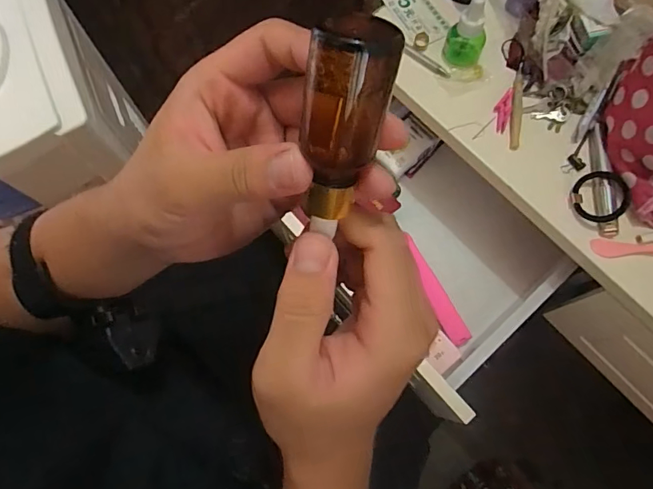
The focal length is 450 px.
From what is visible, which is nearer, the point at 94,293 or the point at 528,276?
the point at 94,293

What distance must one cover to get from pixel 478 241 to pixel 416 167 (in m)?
0.139

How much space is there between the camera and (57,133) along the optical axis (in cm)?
47.7

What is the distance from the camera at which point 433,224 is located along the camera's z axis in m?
0.613

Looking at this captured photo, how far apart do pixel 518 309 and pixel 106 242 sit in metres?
0.461

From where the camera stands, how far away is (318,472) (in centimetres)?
20.6

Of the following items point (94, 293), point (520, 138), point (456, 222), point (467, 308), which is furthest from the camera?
point (456, 222)

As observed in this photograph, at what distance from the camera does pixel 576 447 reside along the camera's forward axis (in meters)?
1.028

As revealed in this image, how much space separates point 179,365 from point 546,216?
0.390 metres

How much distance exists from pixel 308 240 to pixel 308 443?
90 millimetres

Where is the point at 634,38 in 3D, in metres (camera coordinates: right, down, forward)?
(0.350, -0.234, 0.513)

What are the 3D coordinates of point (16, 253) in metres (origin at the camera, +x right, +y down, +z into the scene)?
(-0.179, 0.005, 0.261)

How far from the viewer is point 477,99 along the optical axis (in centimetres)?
52.1

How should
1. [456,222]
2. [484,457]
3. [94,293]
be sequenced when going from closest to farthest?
[94,293] < [456,222] < [484,457]

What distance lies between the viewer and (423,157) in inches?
25.08

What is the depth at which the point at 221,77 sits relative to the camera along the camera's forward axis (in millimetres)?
184

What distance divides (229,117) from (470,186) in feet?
1.725

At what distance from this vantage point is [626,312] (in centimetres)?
48.2

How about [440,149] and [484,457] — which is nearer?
[440,149]

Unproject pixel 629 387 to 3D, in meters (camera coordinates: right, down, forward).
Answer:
(0.390, 0.185, 0.583)

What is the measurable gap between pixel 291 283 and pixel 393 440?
0.459 metres

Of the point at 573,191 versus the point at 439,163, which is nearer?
the point at 573,191

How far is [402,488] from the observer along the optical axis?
52.3 centimetres
